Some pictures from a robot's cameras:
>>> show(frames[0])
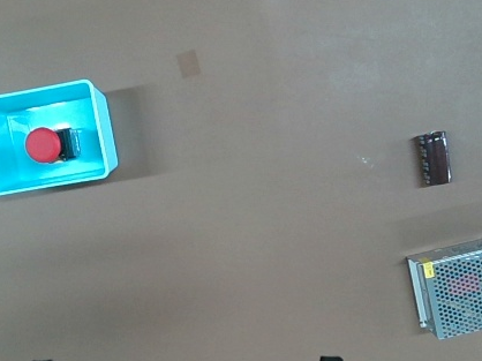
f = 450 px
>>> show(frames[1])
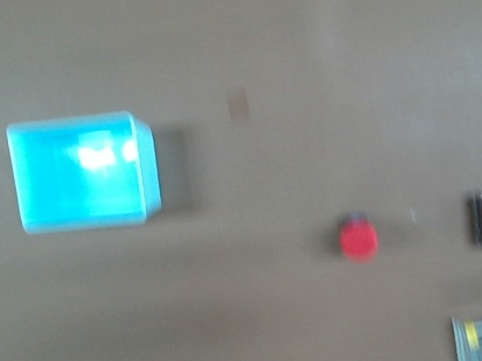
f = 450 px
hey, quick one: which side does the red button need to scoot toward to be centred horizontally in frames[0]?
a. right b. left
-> a
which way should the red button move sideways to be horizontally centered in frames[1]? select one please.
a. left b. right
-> a
